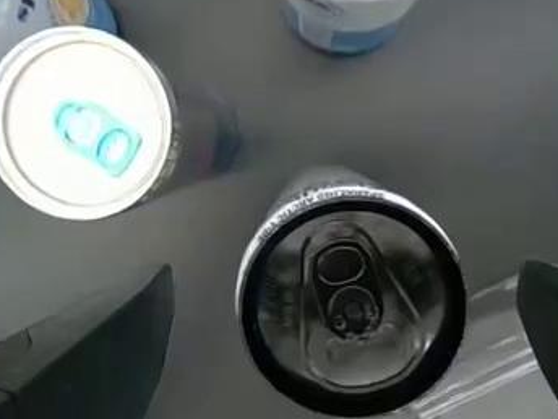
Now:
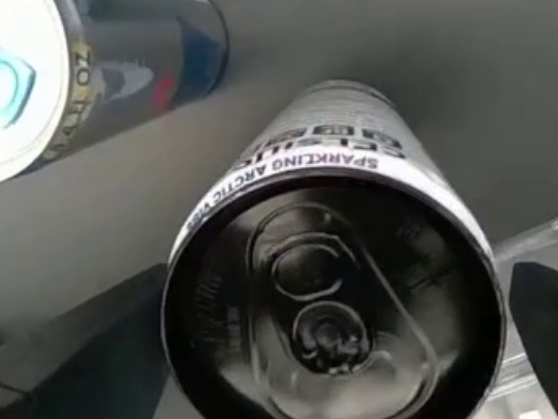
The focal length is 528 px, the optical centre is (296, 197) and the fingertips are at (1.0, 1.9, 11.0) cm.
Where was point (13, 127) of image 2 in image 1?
[121, 177]
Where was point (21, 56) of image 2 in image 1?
[133, 128]
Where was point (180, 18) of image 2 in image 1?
[216, 114]
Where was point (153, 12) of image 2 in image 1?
[205, 106]
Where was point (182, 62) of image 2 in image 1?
[216, 145]
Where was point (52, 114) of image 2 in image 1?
[152, 167]
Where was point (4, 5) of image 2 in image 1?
[127, 94]
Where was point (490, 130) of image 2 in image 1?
[446, 205]
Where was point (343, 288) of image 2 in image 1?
[364, 276]
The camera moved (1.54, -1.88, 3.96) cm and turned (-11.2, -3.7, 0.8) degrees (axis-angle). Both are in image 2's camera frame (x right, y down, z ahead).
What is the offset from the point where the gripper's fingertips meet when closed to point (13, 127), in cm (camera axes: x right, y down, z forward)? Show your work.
In image 1: (121, 177)
Lens distortion: small
Without the rotation = (121, 177) rotated by (11.2, 3.7, -0.8) degrees = (153, 75)
Shift in x = 153 - 13 = 140 px
Pixels from centre = 153 - 296 = -143 px
Depth = (focal length × move right - pixels from centre × move ahead) / shift = (528 × 1.54 - (-143) × 3.96) / 140 = (813.12 - (-566.28)) / 140 = 1379.4 / 140 = 9.9 cm
Right of the camera = (x - centre x) × depth / focal length = (13 - 296) × 9.9 / 528 = -5.3 cm
Down from the camera = (y - centre y) × depth / focal length = (127 - 197) × 9.9 / 528 = -1.3 cm
Offset = (right, down, depth) - fingertips = (-5.3, -1.3, 9.9) - (1.0, 1.9, 11.0) = (-6.3, -3.2, -1.1) cm
Would closing now pinch that exact spot? no
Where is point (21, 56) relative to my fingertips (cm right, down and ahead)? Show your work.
In image 1: (133, 128)
Lens distortion: small
Without the rotation = (133, 128) rotated by (11.2, 3.7, -0.8) degrees = (162, 23)
Shift in x = 162 - 21 = 141 px
Pixels from centre = 162 - 296 = -134 px
Depth = (focal length × move right - pixels from centre × move ahead) / shift = (528 × 1.54 - (-134) × 3.96) / 141 = (813.12 - (-530.64)) / 141 = 1343.76 / 141 = 9.5 cm
Right of the camera = (x - centre x) × depth / focal length = (21 - 296) × 9.5 / 528 = -4.9 cm
Down from the camera = (y - centre y) × depth / focal length = (56 - 197) × 9.5 / 528 = -2.5 cm
Offset = (right, down, depth) - fingertips = (-4.9, -2.5, 9.5) - (1.0, 1.9, 11.0) = (-5.9, -4.4, -1.5) cm
Would closing now pinch that exact spot? no
